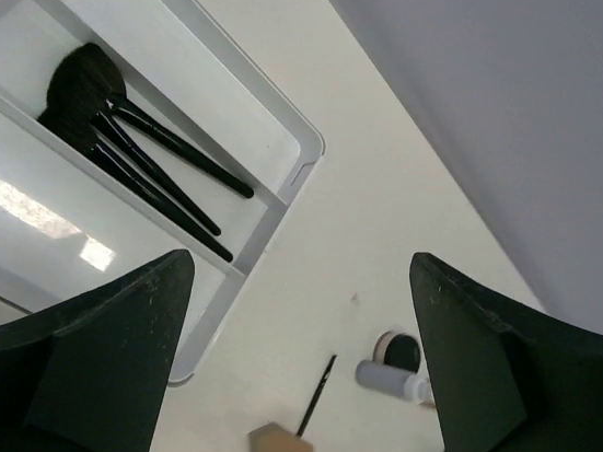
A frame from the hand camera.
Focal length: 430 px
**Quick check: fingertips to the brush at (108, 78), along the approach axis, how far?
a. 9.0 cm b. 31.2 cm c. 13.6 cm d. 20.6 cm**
d. 20.6 cm

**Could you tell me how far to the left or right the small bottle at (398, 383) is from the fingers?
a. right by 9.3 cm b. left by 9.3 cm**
a. right by 9.3 cm

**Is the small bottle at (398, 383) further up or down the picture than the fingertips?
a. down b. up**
a. down

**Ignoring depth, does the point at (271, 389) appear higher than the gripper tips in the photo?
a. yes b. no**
b. no

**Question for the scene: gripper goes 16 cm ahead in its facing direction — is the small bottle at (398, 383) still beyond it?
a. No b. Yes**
a. No

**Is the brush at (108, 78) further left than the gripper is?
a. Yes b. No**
a. Yes

